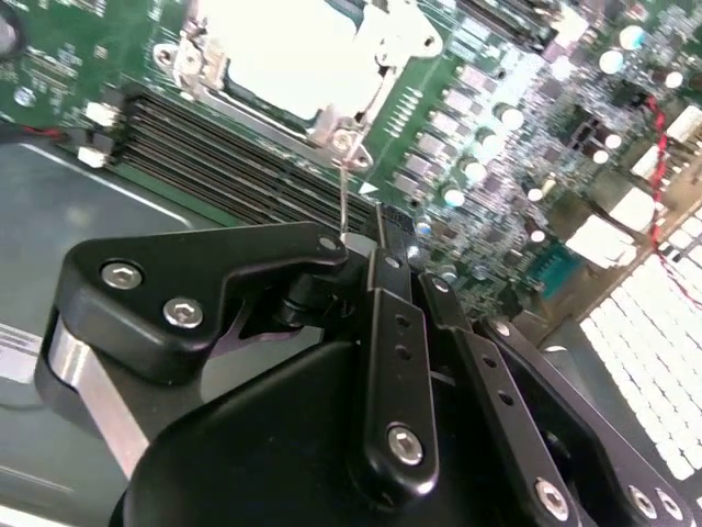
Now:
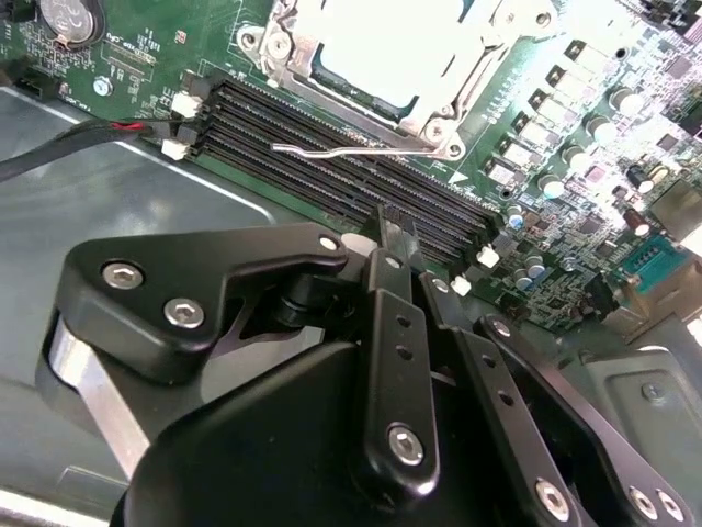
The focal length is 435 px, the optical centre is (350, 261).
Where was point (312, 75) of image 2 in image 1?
[224, 89]
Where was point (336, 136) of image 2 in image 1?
[250, 148]
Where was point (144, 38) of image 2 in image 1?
[65, 53]
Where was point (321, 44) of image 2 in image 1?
[229, 59]
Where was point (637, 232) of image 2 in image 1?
[534, 238]
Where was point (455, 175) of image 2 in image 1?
[365, 185]
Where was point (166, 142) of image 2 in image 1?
[82, 149]
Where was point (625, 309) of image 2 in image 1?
[533, 314]
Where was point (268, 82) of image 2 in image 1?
[183, 96]
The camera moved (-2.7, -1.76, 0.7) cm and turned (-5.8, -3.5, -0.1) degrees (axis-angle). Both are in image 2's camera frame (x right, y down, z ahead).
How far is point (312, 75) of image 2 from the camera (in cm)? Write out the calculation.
Same point in image 1: (224, 89)
Lens distortion: small
Without the rotation = (224, 89) rotated by (5.8, 3.5, 0.1) degrees = (248, 39)
Shift in x = 248 − 312 = -64 px
Pixels from centre = 248 − 350 = -102 px
Depth = (focal length × move right − pixels from centre × move ahead) / shift = (435 × (-2.7) − (-102) × 0.7) / (-64) = (-1174.5 − (-71.4)) / (-64) = -1103.1 / (-64) = 17.2 cm
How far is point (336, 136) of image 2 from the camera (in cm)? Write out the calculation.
Same point in image 1: (250, 148)
Lens distortion: small
Without the rotation = (250, 148) rotated by (5.8, 3.5, 0.1) degrees = (275, 101)
Shift in x = 275 − 336 = -61 px
Pixels from centre = 275 − 350 = -75 px
Depth = (focal length × move right − pixels from centre × move ahead) / shift = (435 × (-2.7) − (-75) × 0.7) / (-61) = (-1174.5 − (-52.5)) / (-61) = -1122 / (-61) = 18.4 cm
